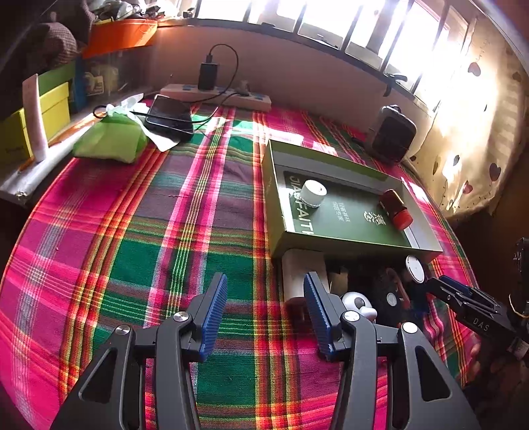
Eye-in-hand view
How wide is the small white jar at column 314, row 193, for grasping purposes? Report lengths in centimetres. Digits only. 2.7
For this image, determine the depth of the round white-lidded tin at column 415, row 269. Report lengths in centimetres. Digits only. 16.6
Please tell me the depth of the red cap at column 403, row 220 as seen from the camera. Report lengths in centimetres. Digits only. 23.3
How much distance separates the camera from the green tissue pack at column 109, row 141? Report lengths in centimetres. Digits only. 16.8
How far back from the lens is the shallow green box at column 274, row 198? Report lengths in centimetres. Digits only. 17.8
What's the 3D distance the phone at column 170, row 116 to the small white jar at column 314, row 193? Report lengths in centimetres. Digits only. 24.0
